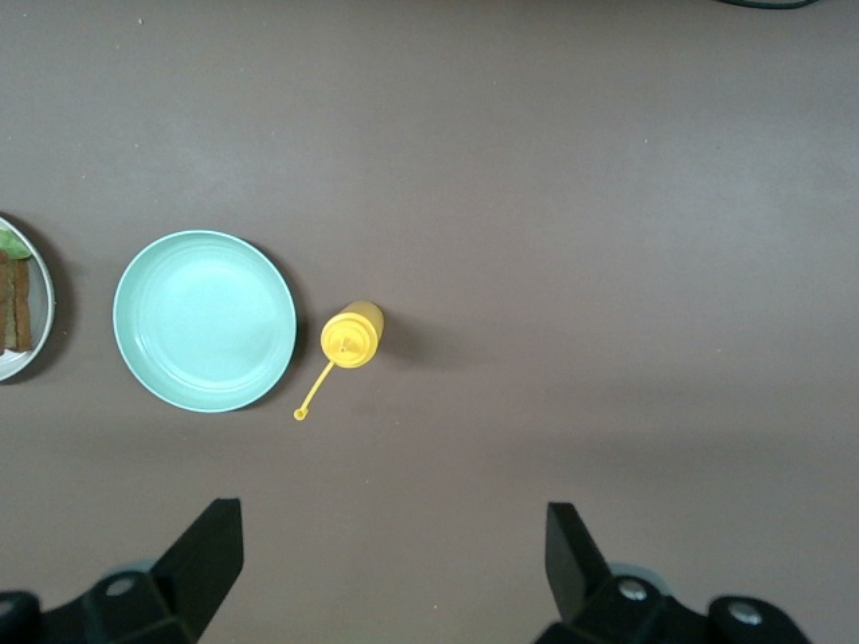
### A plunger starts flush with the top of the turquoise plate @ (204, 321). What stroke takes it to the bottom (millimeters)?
18

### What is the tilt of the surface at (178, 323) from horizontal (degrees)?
2

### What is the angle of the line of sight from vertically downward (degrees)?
8

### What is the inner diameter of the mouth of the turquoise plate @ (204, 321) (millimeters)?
186

